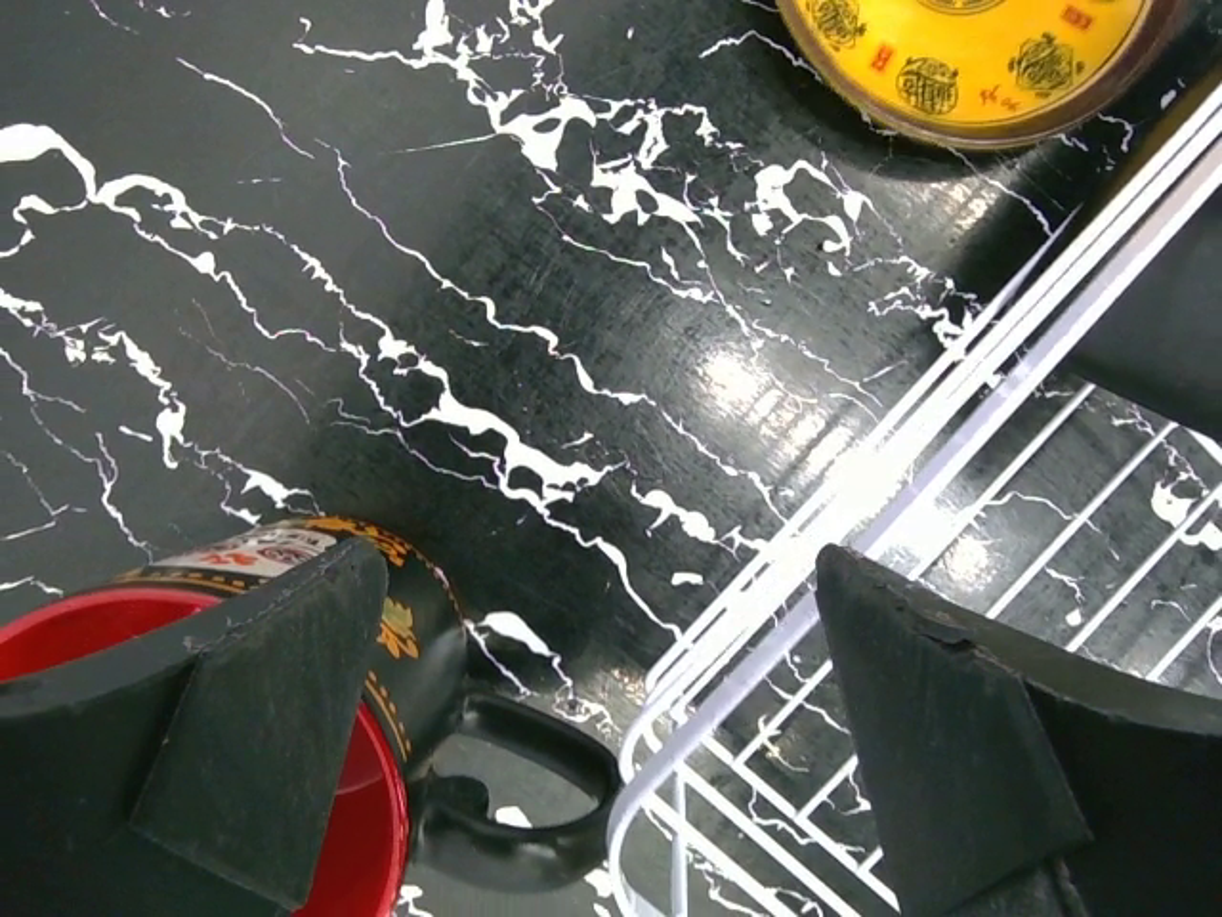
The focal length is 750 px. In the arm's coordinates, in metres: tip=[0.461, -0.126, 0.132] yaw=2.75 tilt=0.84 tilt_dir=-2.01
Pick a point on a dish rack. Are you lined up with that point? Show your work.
Dish rack: at (749, 807)
Going straight down, the gripper lands at: (590, 512)
Gap right in the image ≈ 0.061 m
Gap up in the image ≈ -0.111 m
Image right, in the arm's axes = (cos(yaw), sin(yaw)) = (cos(2.75), sin(2.75)) = (-0.924, 0.382)
Image up, in the arm's axes = (-sin(yaw), cos(yaw)) = (-0.382, -0.924)
Move = gap right * image right + gap up * image up = 0.061 * (-0.924, 0.382) + (-0.111) * (-0.382, -0.924) = (-0.014, 0.126) m
New position = tip + move = (0.461, -0.126) + (-0.014, 0.126) = (0.447, 0.000) m
Distance to move = sqrt((-0.014)^2 + 0.126^2) = 0.127 m
Lined up (within 0.02 m)? 0.127 >= 0.02, so no
